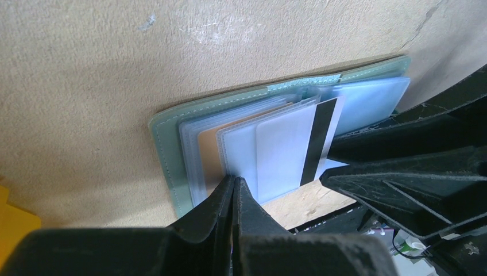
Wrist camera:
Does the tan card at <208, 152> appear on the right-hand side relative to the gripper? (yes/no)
no
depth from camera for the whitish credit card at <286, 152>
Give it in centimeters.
15.1
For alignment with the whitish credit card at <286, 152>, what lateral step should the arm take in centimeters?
right by 3.2
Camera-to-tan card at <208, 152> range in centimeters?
12.5
